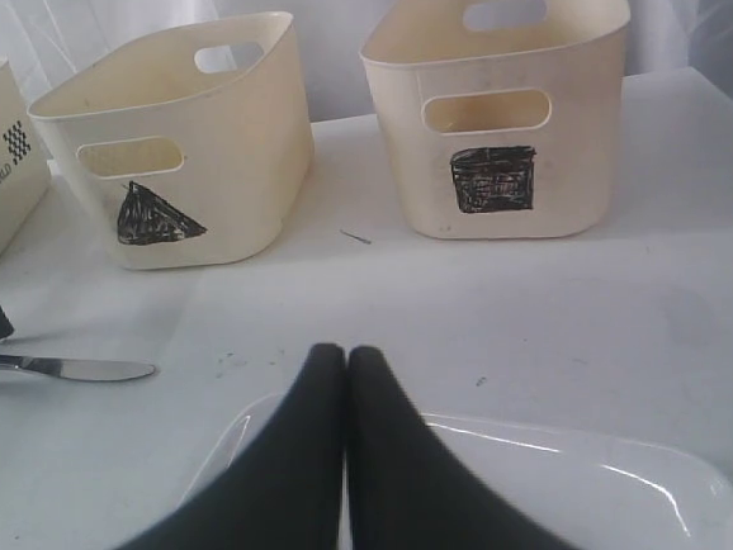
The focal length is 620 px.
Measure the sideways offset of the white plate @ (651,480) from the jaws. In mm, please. Right by 151 millimetres
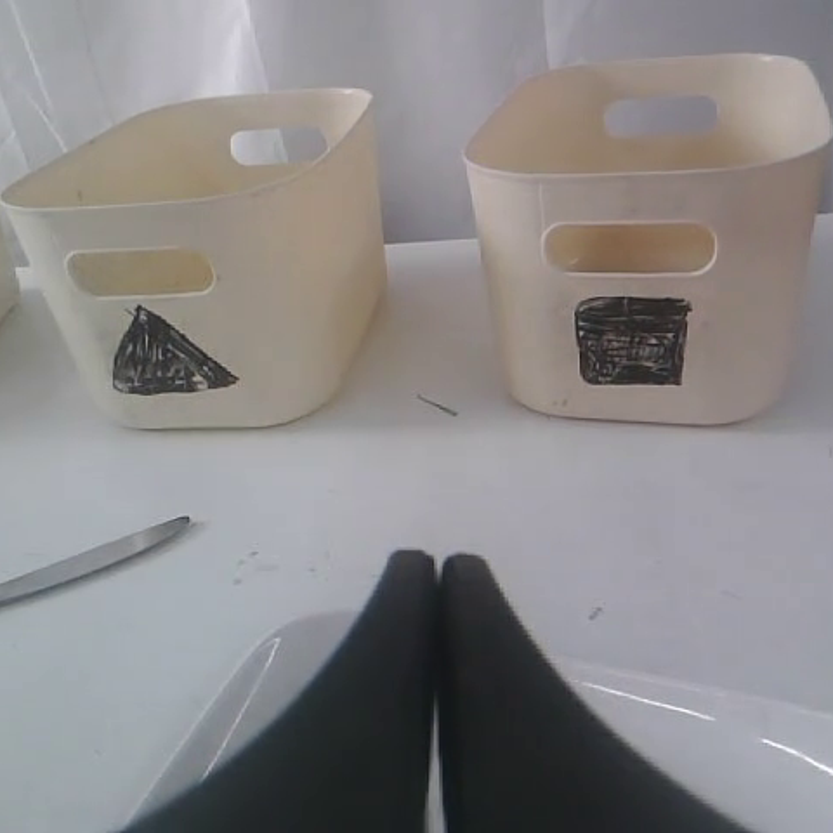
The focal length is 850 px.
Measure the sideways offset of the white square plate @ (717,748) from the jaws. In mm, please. Right by 107 millimetres
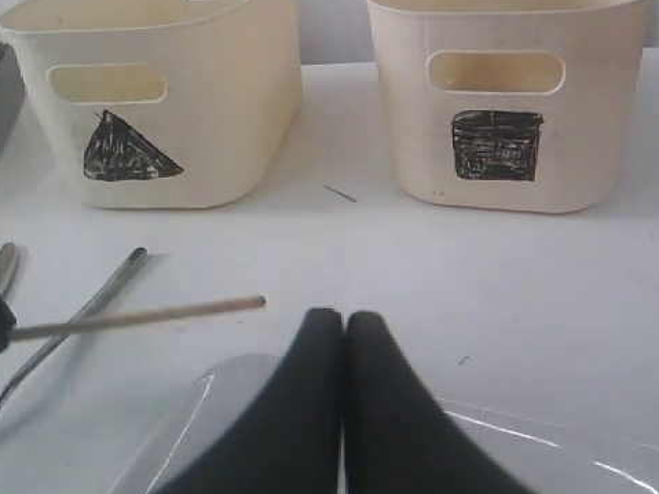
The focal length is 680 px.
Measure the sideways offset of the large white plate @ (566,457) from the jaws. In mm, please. Right by 93 millimetres
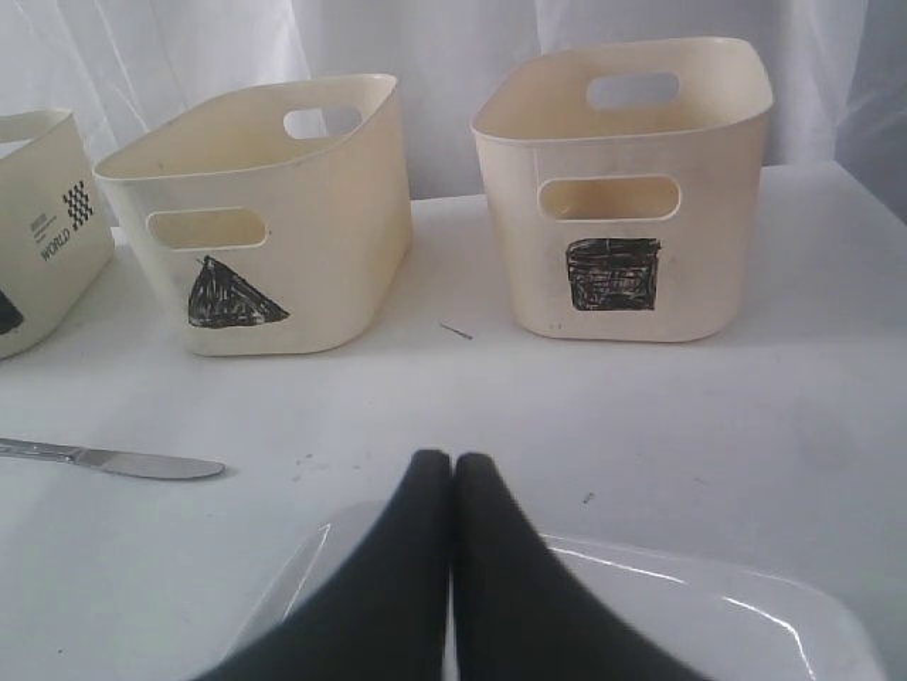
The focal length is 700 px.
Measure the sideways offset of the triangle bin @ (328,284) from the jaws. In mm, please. Left by 87 millimetres
